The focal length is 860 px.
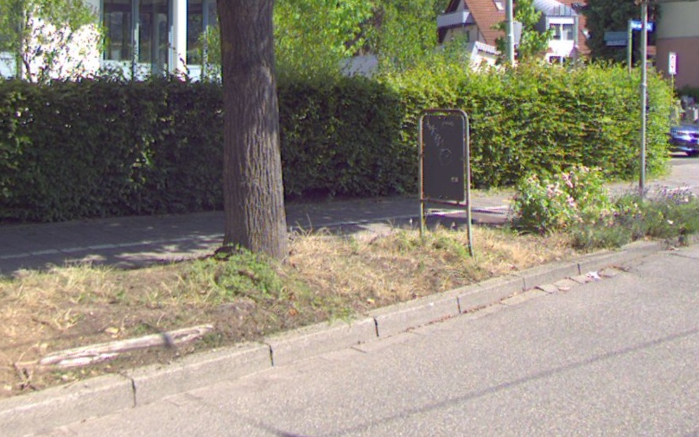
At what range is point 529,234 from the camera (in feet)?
30.5

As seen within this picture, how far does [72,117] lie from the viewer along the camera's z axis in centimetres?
897

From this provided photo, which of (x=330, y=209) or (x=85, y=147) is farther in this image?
(x=330, y=209)

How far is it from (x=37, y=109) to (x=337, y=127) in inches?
171

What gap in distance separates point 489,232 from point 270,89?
3.28 m

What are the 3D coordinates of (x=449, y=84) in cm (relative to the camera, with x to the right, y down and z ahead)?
(148, -195, 1315)

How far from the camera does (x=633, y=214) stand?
9.85 meters

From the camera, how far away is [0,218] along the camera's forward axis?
28.1 feet

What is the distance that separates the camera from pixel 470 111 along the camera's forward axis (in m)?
13.5

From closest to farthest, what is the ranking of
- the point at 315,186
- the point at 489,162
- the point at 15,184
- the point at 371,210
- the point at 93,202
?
the point at 15,184, the point at 93,202, the point at 371,210, the point at 315,186, the point at 489,162

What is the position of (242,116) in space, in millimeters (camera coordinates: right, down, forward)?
(-1334, -1218, 10644)

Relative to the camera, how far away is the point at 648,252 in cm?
943

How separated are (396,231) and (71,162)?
3.60 meters

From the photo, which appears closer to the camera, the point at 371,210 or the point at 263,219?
the point at 263,219

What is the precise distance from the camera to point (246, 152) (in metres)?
10.8

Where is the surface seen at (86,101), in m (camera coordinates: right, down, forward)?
(-2.87, -1.21, 9.06)

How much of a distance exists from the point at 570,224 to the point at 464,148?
477 centimetres

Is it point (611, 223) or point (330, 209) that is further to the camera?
point (330, 209)

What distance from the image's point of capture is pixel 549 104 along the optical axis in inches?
580

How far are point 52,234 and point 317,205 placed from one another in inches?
158

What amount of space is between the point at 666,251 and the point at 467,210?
8.86 feet

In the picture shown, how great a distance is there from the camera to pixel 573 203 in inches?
403

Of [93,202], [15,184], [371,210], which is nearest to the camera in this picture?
[15,184]
